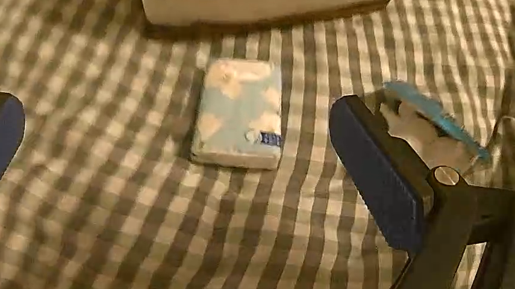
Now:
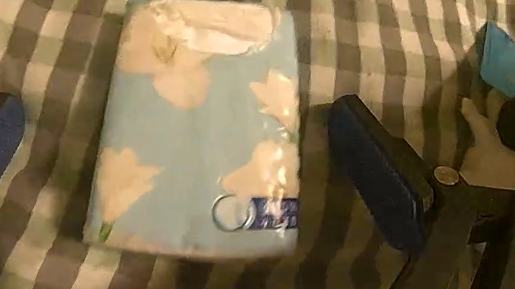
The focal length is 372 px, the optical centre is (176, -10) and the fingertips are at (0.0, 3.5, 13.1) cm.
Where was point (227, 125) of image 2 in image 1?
[250, 105]
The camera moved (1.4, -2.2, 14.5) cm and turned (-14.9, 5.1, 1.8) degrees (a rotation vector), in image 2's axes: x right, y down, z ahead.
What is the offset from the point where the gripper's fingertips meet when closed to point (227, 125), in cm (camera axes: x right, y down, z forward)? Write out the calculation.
Match in image 1: (250, 105)
Lens distortion: small
With the camera's turn undone = (250, 105) rotated by (14.9, -5.1, -1.8) degrees = (215, 2)
Parallax in y = 2 − 125 = -123 px
Pixels from centre = 2 − (-10) = 12 px
Depth = (focal length × move down − pixels from centre × move ahead) / parallax = (372 × (-2.2) − 12 × 14.5) / (-123) = (-818.4 − 174) / (-123) = -992.4 / (-123) = 8.1 cm
Right of the camera ≈ 1.2 cm
Down from the camera ≈ 3.1 cm
From the fingertips = (right, down, depth) − fingertips = (1.2, 3.1, 8.1) − (0.0, 3.5, 13.1) = (1.2, -0.4, -5.0) cm
Between the fingers? maybe
